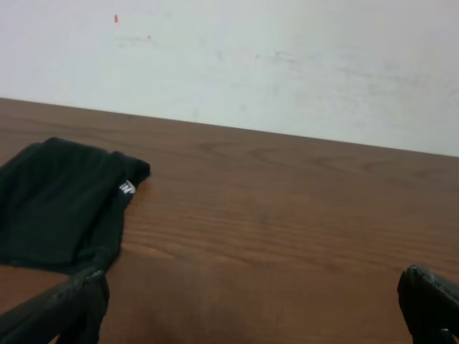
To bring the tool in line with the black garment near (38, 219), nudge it left.
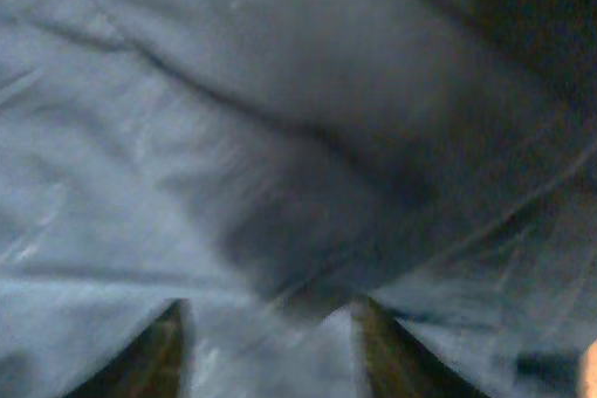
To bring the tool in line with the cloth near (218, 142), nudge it left.
